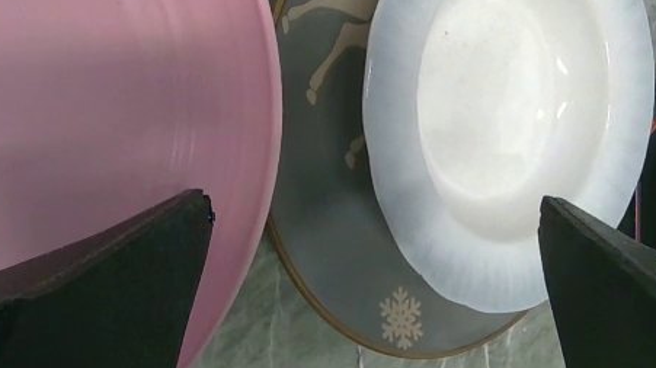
Is the pink plate at 105,58 still farther away than 0.055 meters along the line the tool tip is pointing? Write 1 for yes and 0 for no.
0

Say whether the grey plate at 342,258 is less than 0.2 meters from the pincer tips. Write 1 for yes and 0 for no.
1

Could you work out how far sideways the hand must move to line up with the pink plate at 105,58? Tell me briefly.
0.071 meters left, more or less.

